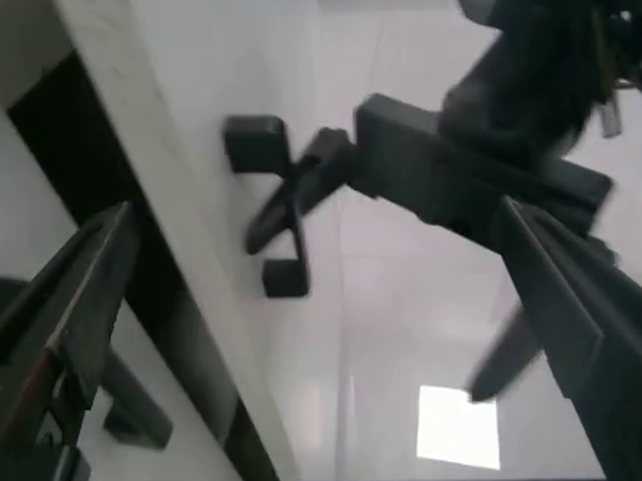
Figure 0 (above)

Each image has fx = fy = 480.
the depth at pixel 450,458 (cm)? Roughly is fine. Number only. 72
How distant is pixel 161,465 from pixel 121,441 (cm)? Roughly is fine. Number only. 5
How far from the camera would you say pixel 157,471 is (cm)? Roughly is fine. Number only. 26
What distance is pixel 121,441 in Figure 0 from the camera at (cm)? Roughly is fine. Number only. 22
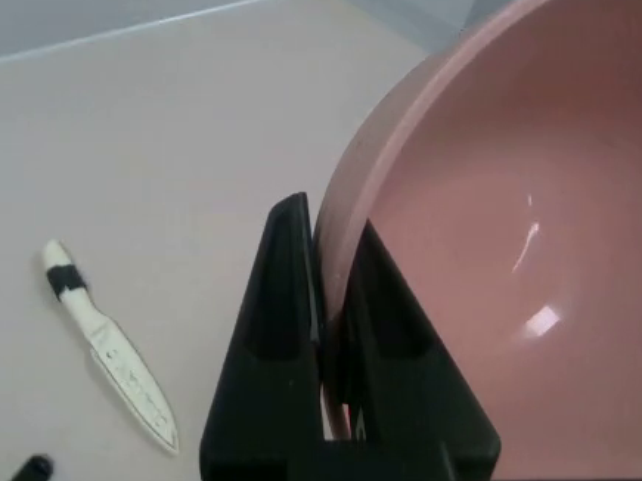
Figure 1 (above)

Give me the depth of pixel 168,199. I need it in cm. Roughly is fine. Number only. 46
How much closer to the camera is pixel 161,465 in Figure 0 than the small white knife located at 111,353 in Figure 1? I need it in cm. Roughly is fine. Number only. 8
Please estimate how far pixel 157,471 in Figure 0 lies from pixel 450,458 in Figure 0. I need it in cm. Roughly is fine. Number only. 57
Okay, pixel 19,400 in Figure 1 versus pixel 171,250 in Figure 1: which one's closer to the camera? pixel 19,400 in Figure 1
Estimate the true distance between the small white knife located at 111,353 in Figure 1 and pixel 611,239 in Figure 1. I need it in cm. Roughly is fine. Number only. 32
